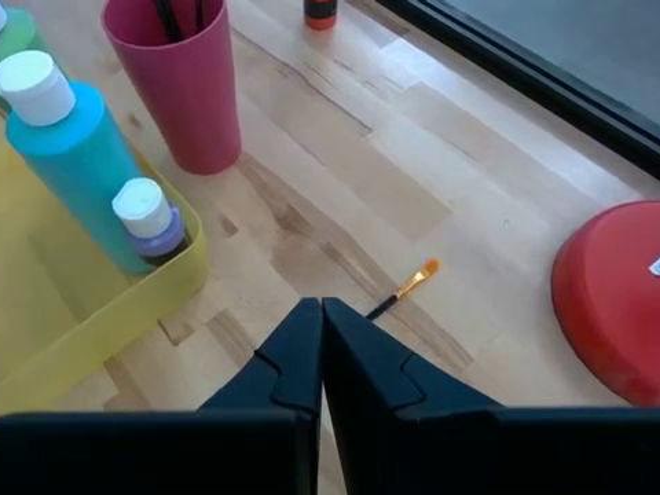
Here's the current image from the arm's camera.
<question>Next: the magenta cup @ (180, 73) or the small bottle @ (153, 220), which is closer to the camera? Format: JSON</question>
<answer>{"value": "small bottle"}</answer>
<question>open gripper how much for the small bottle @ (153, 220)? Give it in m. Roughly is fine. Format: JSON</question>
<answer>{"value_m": 0.03}</answer>
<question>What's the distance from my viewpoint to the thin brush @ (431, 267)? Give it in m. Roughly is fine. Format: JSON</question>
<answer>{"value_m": 0.32}</answer>
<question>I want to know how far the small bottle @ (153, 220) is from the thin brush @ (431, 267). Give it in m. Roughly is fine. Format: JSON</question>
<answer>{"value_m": 0.19}</answer>
